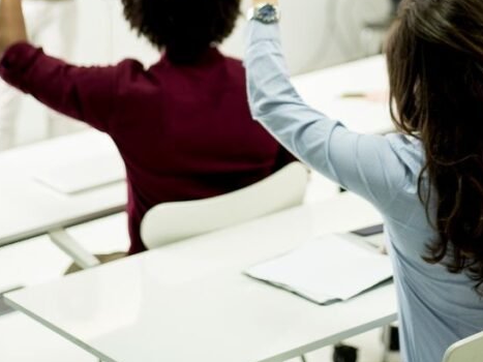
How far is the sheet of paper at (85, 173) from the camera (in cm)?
352.1
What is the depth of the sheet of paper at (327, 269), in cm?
265.6
